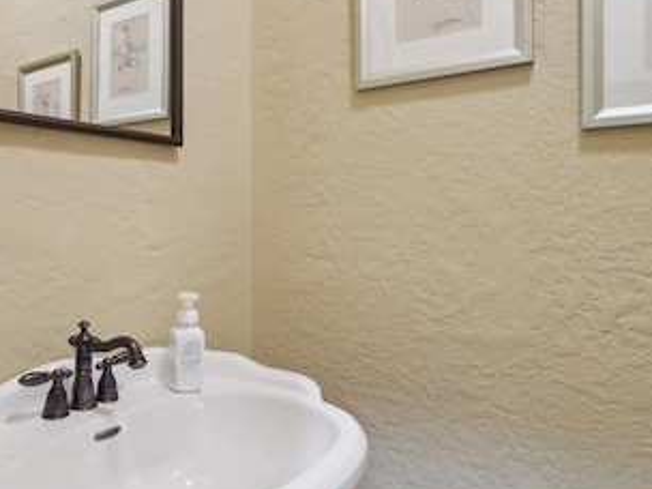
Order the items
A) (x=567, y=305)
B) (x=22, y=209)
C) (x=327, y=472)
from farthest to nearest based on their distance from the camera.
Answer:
(x=567, y=305), (x=22, y=209), (x=327, y=472)

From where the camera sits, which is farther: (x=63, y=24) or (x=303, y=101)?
(x=303, y=101)

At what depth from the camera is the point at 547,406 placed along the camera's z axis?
0.96m

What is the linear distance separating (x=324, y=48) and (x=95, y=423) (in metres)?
0.90

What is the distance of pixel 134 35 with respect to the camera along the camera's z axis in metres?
0.92

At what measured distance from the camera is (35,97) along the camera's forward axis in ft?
2.45

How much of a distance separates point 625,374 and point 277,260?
27.5 inches

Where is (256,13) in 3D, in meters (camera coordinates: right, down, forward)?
(-0.19, -0.58, 1.20)

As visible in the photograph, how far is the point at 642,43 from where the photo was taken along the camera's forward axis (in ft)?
2.83

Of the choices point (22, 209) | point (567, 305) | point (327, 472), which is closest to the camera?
point (327, 472)

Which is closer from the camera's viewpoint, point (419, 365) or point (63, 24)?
point (63, 24)

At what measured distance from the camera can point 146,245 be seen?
96 centimetres

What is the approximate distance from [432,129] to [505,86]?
0.15 m

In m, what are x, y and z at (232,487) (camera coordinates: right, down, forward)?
(-0.17, 0.41, 0.84)

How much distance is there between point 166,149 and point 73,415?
1.78 ft

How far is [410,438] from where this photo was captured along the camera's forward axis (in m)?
1.07

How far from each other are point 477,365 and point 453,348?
0.17 feet

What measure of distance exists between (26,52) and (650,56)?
3.33 ft

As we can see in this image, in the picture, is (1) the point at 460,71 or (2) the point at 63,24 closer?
(2) the point at 63,24

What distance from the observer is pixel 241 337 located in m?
1.22

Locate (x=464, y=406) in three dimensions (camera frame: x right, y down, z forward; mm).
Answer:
(252, 311, 1026)

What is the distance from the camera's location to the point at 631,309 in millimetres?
904

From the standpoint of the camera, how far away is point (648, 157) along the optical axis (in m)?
0.88
